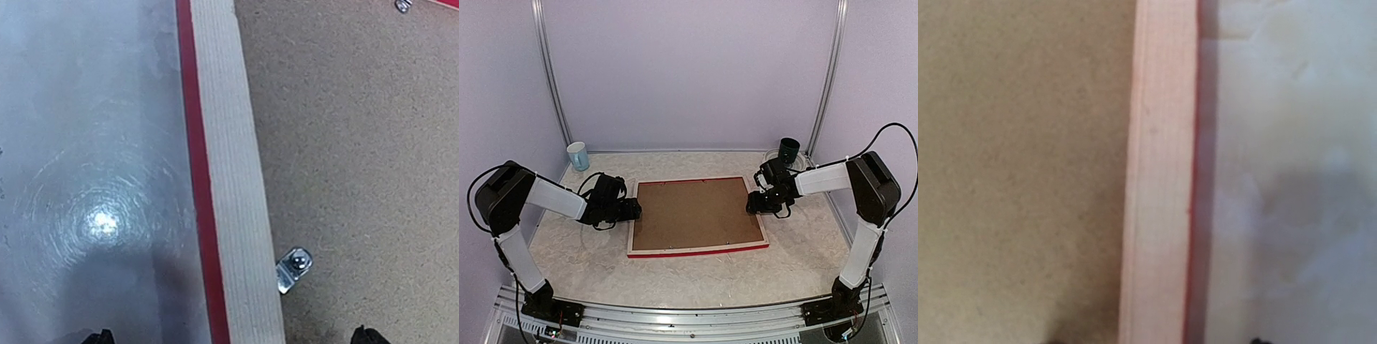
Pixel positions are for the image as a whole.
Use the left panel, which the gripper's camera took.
the depth at the board located at (x=398, y=144)?
Answer: 14.2 cm
Answer this for the image: the spot at (x=351, y=170) closer to the camera than the rail located at (x=231, y=154)? Write 1 for yes and 0 for no.
Answer: 0
Are the camera and the spot at (x=287, y=11) separated by more than 30 cm? Write 1 for yes and 0 for no.
Answer: 0
How far does the camera sit from the small metal clip located at (x=293, y=267)?
Answer: 11.4 cm
What's the depth to the spot at (x=268, y=61)?
Answer: 13.3 cm
From the camera's point of view, which is nearer: the spot at (x=445, y=101) or the spot at (x=49, y=305)?
Answer: the spot at (x=49, y=305)
